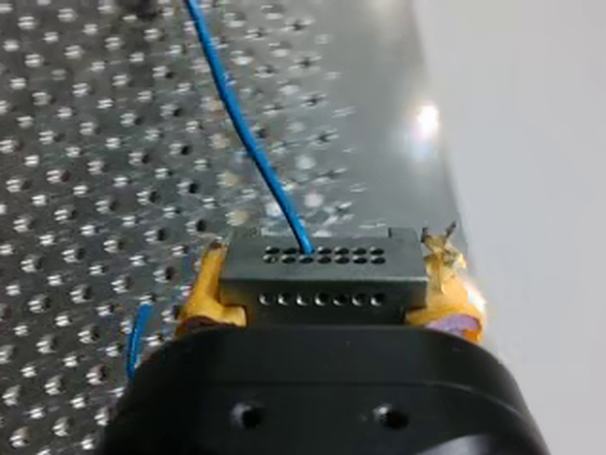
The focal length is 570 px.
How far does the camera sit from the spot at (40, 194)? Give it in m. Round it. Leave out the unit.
0.30
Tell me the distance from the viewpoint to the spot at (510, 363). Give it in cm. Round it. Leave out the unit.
31
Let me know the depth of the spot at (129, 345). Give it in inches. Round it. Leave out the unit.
11
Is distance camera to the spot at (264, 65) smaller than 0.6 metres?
yes
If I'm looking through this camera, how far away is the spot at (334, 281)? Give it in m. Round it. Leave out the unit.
0.12
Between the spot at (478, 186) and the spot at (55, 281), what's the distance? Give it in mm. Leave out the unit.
229
